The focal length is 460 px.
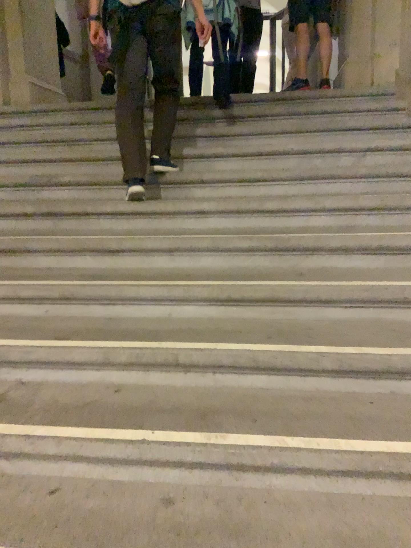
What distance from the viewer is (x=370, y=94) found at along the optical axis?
11.8 feet

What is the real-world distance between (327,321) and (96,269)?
1042mm

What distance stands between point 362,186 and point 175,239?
1.07 meters

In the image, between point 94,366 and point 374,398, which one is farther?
point 94,366

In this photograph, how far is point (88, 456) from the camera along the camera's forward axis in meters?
1.35

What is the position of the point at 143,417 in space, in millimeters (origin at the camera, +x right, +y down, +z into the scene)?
(-190, 464, 1423)

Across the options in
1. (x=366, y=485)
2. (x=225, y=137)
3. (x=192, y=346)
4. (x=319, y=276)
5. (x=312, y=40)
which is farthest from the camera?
(x=312, y=40)

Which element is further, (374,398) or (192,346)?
(192,346)

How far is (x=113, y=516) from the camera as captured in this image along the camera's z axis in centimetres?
123

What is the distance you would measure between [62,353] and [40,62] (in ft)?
12.6

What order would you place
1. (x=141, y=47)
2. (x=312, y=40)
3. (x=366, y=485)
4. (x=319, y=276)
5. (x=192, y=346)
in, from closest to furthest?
(x=366, y=485) < (x=192, y=346) < (x=319, y=276) < (x=141, y=47) < (x=312, y=40)

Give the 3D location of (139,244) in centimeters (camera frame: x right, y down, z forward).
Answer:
(-32, -12, 225)

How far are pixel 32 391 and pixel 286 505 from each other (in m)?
0.92

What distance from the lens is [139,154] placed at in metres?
2.62

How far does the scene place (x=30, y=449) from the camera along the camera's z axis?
54.3 inches

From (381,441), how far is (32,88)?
4308 mm

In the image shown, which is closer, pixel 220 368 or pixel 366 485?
pixel 366 485

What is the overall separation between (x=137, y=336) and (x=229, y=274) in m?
0.50

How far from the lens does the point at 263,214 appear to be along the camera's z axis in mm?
2385

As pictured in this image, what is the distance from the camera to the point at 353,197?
2416 millimetres

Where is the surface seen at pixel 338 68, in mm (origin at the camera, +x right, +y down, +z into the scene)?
(1123, -1676, 3850)

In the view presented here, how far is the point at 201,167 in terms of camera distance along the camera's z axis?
9.35 ft

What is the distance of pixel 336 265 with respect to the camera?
195cm
